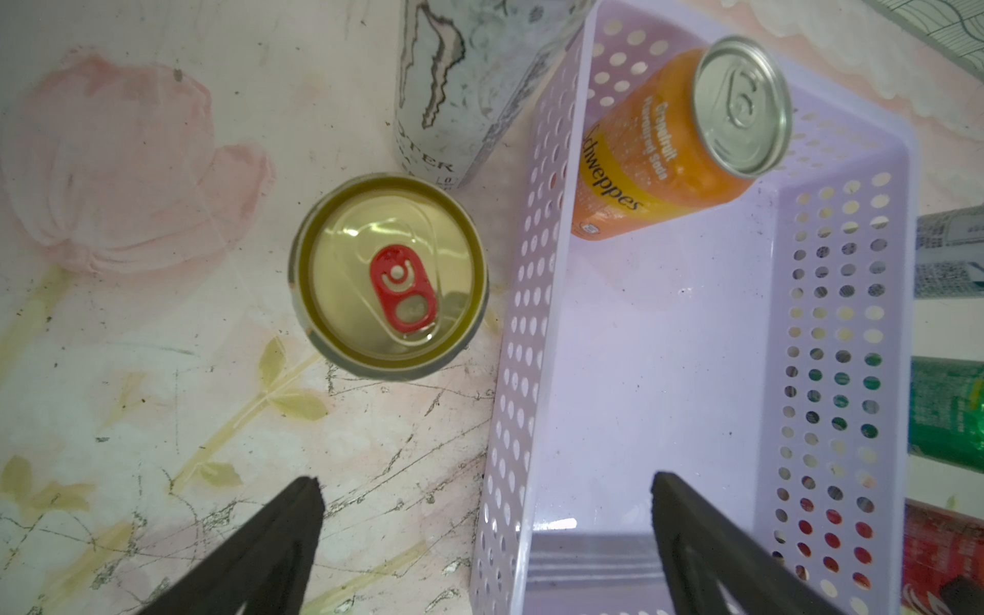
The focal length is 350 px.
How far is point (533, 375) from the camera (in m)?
0.159
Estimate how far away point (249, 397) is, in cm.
18.9
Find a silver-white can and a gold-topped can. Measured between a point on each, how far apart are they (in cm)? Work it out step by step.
Silver-white can: at (479, 49), depth: about 10.0 cm
Gold-topped can: at (387, 276), depth: about 10.1 cm
Offset in the image plane: about 6.7 cm
Depth offset = 10.1 - 10.0 = 0.1 cm
Total distance = sqrt(offset in the image plane^2 + depth offset^2) = sqrt(6.7^2 + 0.1^2) = 6.7 cm
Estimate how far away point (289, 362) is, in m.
0.195
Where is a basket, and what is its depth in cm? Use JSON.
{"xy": [705, 342], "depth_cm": 27.6}
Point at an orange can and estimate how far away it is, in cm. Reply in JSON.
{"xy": [684, 144], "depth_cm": 13.9}
